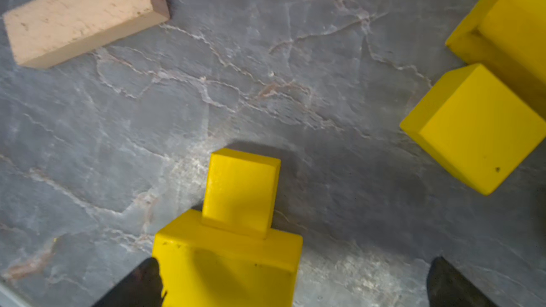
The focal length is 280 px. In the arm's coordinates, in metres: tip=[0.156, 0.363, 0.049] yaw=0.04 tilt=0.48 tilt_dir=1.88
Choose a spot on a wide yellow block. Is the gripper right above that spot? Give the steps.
Wide yellow block: at (227, 281)
Going straight down, the gripper lands at: (298, 252)
Offset right in the image: about -0.026 m
Offset up in the image: about -0.009 m
Image right, in the arm's axes = (cos(yaw), sin(yaw)) = (cos(0.04), sin(0.04)) = (0.999, 0.040)
Image up, in the arm's axes = (-sin(yaw), cos(yaw)) = (-0.040, 0.999)
Move = offset right * image right + offset up * image up = -0.026 * (0.999, 0.040) + (-0.009) * (-0.040, 0.999) = (-0.026, -0.010) m
Target = tip + move = (0.156, 0.363) + (-0.026, -0.010) = (0.130, 0.353) m
Length of the move = sqrt((-0.026)^2 + (-0.010)^2) = 0.028 m
Lined up (within 0.02 m)? 0.028 >= 0.02, so no
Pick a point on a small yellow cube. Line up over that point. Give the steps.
Small yellow cube: at (241, 192)
Going straight down, the gripper lands at: (298, 252)
Offset right in the image: about -0.025 m
Offset up in the image: about 0.021 m
Image right, in the arm's axes = (cos(yaw), sin(yaw)) = (cos(0.04), sin(0.04)) = (0.999, 0.040)
Image up, in the arm's axes = (-sin(yaw), cos(yaw)) = (-0.040, 0.999)
Move = offset right * image right + offset up * image up = -0.025 * (0.999, 0.040) + 0.021 * (-0.040, 0.999) = (-0.026, 0.020) m
Target = tip + move = (0.156, 0.363) + (-0.026, 0.020) = (0.130, 0.383) m
Length of the move = sqrt((-0.026)^2 + 0.020^2) = 0.033 m
Lined up before moving (within 0.02 m)? 0.033 >= 0.02, so no
